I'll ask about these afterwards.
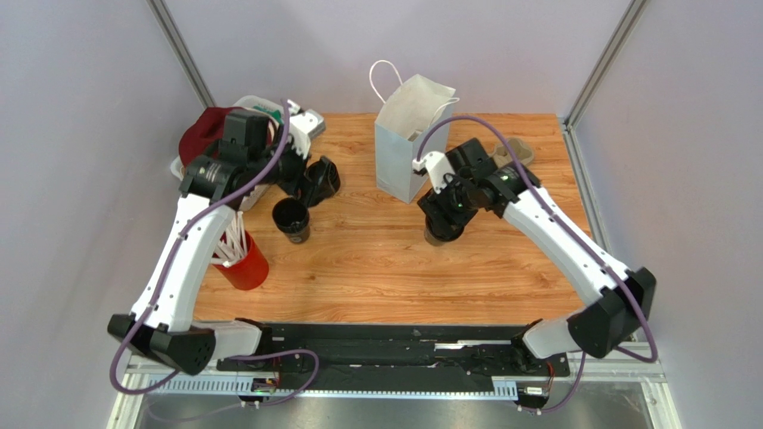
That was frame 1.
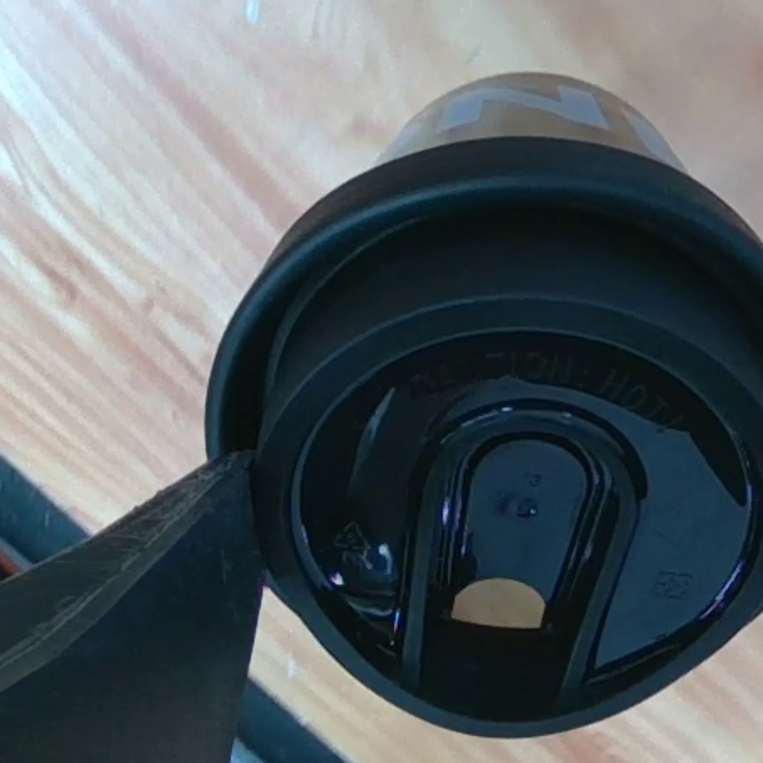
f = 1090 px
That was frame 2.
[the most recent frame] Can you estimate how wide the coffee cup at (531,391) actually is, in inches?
3.1

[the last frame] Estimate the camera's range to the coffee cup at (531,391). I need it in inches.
5.3

